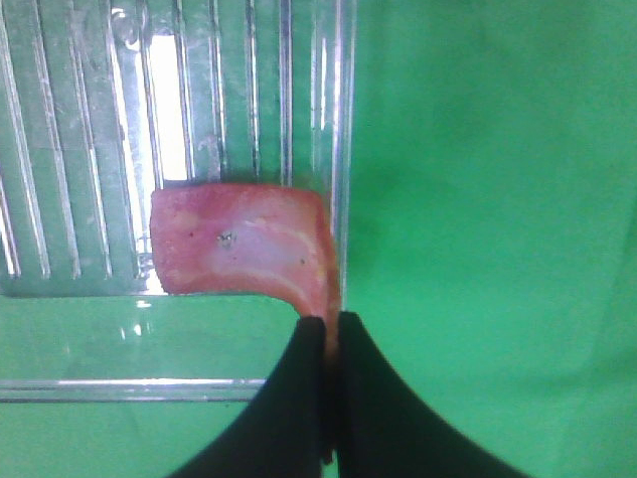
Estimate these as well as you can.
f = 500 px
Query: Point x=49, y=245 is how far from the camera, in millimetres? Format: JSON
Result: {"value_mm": 183}
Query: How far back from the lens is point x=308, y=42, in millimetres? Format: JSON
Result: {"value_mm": 160}
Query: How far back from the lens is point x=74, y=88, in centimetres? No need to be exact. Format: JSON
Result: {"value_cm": 16}
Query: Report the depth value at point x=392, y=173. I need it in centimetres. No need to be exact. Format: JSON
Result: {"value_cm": 18}
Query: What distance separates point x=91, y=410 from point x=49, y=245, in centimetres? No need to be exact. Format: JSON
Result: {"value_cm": 7}
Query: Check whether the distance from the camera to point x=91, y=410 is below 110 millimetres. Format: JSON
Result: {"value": false}
